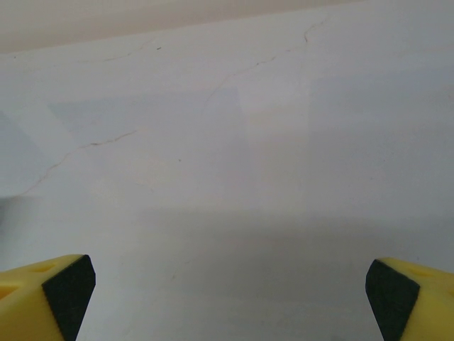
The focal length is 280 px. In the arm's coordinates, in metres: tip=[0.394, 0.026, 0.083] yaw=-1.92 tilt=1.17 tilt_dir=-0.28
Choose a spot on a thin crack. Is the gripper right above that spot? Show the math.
Thin crack: at (51, 168)
Spot straight below the gripper: (252, 318)
Gap right in the image ≈ -0.180 m
Gap up in the image ≈ 0.131 m
Image right, in the arm's axes = (cos(yaw), sin(yaw)) = (cos(-1.92), sin(-1.92)) = (-0.342, -0.940)
Image up, in the arm's axes = (-sin(yaw), cos(yaw)) = (0.940, -0.342)
Move = gap right * image right + gap up * image up = -0.180 * (-0.342, -0.940) + 0.131 * (0.940, -0.342) = (0.185, 0.124) m
Goal = tip + move = (0.394, 0.026) + (0.185, 0.124) = (0.579, 0.150) m
Length of the move = sqrt(0.185^2 + 0.124^2) = 0.223 m
Lined up (within 0.02 m)? 0.223 >= 0.02, so no
